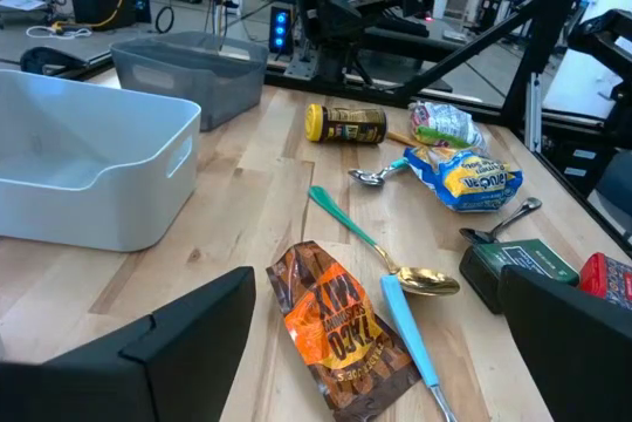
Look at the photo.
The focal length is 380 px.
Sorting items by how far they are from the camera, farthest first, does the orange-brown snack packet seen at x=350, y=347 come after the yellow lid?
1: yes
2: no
1
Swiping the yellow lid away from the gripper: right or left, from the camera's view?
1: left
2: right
1
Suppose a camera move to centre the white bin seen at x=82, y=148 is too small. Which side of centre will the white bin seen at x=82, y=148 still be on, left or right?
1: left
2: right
1
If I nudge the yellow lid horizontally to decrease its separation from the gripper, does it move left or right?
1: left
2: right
2
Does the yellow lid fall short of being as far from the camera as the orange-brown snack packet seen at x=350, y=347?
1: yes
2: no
2
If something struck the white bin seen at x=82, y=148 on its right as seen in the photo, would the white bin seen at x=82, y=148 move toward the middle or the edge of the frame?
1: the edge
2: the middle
1
